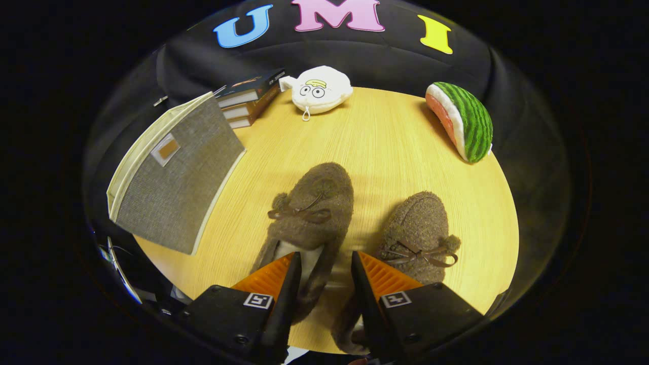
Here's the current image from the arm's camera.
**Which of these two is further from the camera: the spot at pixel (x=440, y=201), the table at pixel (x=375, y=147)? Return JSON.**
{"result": "table at pixel (x=375, y=147)"}

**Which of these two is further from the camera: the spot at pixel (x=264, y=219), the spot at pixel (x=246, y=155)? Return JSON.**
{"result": "spot at pixel (x=246, y=155)"}

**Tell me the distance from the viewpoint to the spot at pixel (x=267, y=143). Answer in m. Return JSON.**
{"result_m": 0.341}

